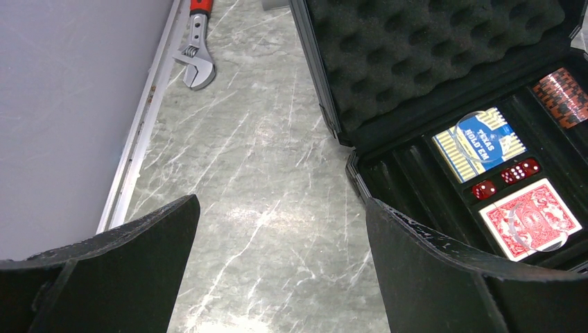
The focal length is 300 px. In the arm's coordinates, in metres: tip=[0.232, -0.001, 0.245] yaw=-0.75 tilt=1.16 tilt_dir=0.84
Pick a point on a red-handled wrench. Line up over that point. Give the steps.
Red-handled wrench: at (193, 55)
Where the gripper would land: (295, 232)
Gap right in the picture ≈ -0.156 m
Gap up in the picture ≈ 0.255 m
Picture right, in the arm's axes = (cos(yaw), sin(yaw)) = (cos(-0.75), sin(-0.75)) = (0.732, -0.682)
Picture up, in the arm's axes = (-sin(yaw), cos(yaw)) = (0.682, 0.732)
Move = gap right × picture right + gap up × picture up = -0.156 × (0.732, -0.682) + 0.255 × (0.682, 0.732) = (0.060, 0.293) m
Target = tip + move = (0.232, -0.001) + (0.060, 0.293) = (0.292, 0.292) m
Length of the move = √(0.060² + 0.293²) = 0.299 m
Lined up before the move (within 0.02 m)? 0.299 ≥ 0.02, so no
